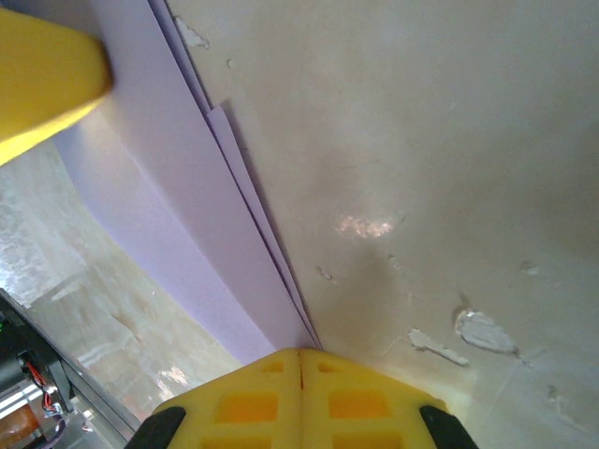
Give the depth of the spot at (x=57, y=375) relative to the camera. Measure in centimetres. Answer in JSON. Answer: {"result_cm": 32.6}
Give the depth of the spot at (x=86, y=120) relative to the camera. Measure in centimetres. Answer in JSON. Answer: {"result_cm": 12.2}
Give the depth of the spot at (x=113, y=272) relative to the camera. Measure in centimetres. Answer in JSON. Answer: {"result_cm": 15.8}
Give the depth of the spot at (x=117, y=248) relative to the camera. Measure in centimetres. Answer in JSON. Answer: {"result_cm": 14.5}
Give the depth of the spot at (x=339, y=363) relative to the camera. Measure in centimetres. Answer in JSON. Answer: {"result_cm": 8.1}
